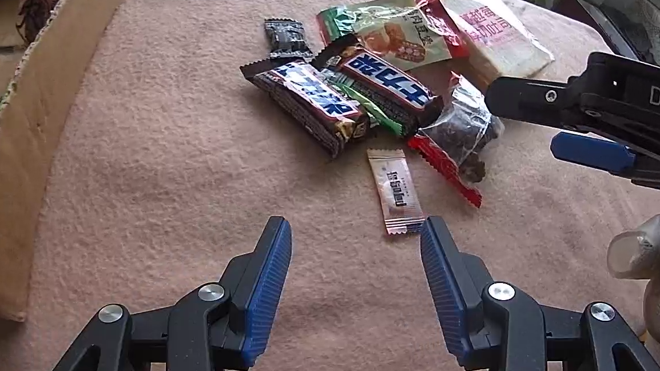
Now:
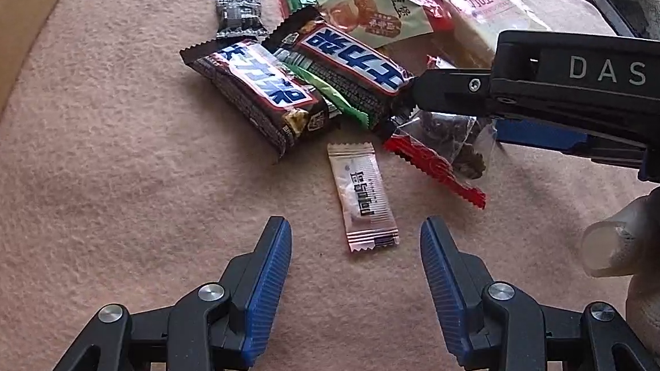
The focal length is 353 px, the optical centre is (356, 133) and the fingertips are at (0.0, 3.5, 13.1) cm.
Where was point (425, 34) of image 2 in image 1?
[445, 60]
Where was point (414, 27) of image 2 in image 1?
[436, 53]
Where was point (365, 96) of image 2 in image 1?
[398, 111]
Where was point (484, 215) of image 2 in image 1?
[493, 211]
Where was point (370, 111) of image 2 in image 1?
[402, 123]
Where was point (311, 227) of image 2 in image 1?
[356, 215]
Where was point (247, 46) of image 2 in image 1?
[299, 66]
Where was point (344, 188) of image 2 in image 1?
[382, 184]
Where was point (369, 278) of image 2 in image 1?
[402, 257]
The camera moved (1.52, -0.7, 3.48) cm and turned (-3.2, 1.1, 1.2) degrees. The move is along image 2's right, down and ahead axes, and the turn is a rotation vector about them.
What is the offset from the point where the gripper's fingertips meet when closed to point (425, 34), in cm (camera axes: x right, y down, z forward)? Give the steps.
Match in image 1: (445, 60)
Lens distortion: too large to triangulate
Depth by eye ≈ 20.2 cm
Right of the camera ≈ 4.1 cm
Down from the camera ≈ -5.9 cm
Offset = (right, down, depth) - fingertips = (4.1, -5.9, 20.2) - (0.0, 3.5, 13.1) = (4.1, -9.4, 7.1) cm
Between the fingers? no
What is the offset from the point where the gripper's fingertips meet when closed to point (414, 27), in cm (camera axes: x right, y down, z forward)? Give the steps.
Match in image 1: (436, 53)
Lens distortion: small
With the camera's turn undone = (436, 53) rotated by (3.2, -1.1, -1.2) degrees = (428, 31)
Shift in x = 428 - 414 = 14 px
Pixels from centre = 428 - 356 = 72 px
Depth = (focal length * move right - pixels from centre * move ahead) / shift = (353 * 1.52 - 72 * 3.48) / 14 = (536.56 - 250.56) / 14 = 286 / 14 = 20.4 cm
Right of the camera ≈ 3.5 cm
Down from the camera ≈ -6.4 cm
Offset = (right, down, depth) - fingertips = (3.5, -6.4, 20.4) - (0.0, 3.5, 13.1) = (3.5, -9.9, 7.3) cm
Between the fingers? no
